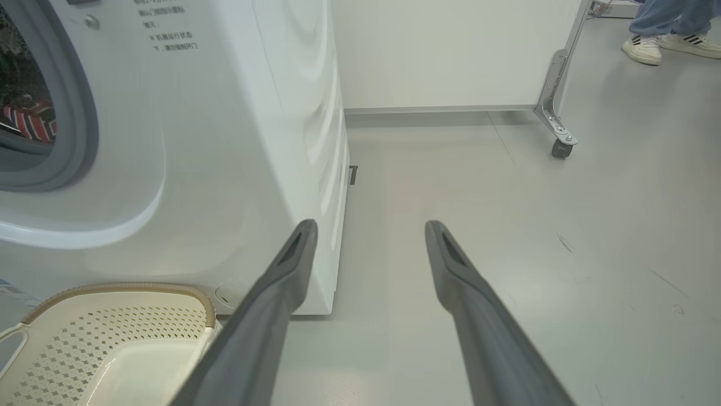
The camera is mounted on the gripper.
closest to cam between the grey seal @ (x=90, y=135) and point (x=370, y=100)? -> grey seal @ (x=90, y=135)
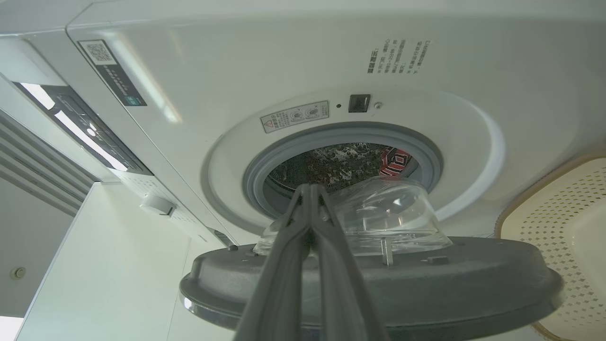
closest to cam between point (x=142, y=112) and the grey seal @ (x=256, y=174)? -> point (x=142, y=112)
